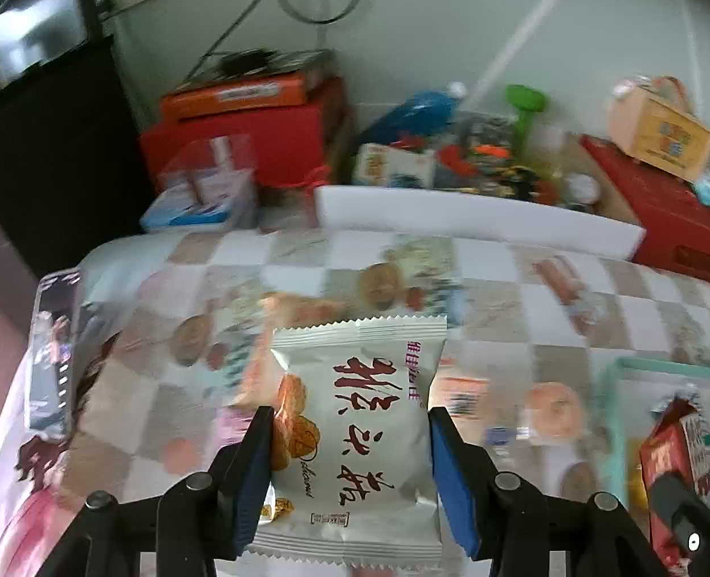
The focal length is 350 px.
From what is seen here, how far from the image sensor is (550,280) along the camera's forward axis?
309 mm

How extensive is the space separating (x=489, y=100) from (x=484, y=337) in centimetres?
47.9

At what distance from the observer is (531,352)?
0.856ft

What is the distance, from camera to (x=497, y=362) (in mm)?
257

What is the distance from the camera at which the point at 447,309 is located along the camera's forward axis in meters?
0.29

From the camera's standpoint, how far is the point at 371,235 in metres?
0.35

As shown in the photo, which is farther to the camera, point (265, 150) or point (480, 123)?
point (480, 123)

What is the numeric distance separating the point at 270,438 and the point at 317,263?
242 mm

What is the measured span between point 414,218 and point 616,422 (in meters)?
0.28

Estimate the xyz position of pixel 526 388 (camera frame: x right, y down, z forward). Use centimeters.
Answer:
(13.4, 7.5, 24.1)

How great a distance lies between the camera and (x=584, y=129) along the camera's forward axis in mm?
514

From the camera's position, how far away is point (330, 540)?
0.09 m

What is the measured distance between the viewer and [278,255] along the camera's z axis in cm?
33.9

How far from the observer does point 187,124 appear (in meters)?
0.44

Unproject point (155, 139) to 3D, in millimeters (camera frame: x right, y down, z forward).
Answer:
(-308, -243, 451)

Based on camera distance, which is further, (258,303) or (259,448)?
(258,303)

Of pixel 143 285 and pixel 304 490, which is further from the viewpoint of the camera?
pixel 143 285

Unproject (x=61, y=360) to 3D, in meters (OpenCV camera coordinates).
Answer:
(-0.266, 0.056, 0.230)

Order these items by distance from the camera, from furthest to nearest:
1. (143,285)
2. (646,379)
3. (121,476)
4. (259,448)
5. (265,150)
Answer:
(265,150), (143,285), (646,379), (121,476), (259,448)

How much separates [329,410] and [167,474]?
0.19m

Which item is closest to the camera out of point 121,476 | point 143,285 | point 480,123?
point 121,476

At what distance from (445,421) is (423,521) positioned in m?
0.03

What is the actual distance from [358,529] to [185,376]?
22.0 centimetres
